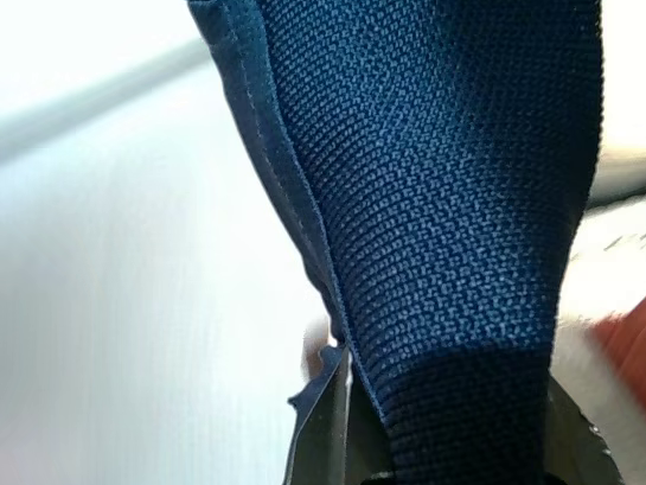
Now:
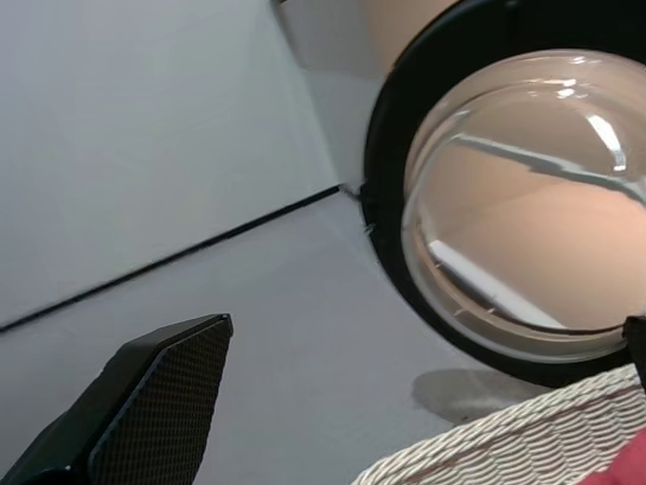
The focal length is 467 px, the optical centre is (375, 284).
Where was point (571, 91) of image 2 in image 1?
out of view
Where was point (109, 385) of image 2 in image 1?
on the gripper
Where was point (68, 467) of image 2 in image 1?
on the gripper
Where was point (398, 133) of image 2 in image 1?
out of view
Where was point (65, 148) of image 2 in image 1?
out of view
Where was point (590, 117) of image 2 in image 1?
out of view
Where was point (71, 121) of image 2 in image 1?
out of view
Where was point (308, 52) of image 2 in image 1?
out of view
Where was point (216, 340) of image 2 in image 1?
on the gripper
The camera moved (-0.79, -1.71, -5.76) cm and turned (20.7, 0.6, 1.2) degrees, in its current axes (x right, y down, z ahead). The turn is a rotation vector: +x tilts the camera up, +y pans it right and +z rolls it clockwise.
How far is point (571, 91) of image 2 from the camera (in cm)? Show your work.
Match in image 1: out of view, so can't triangulate
Depth ≈ 34.6 cm
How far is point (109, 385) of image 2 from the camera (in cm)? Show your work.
Match in image 1: it moves with the camera, so can't triangulate
Depth ≈ 7.6 cm
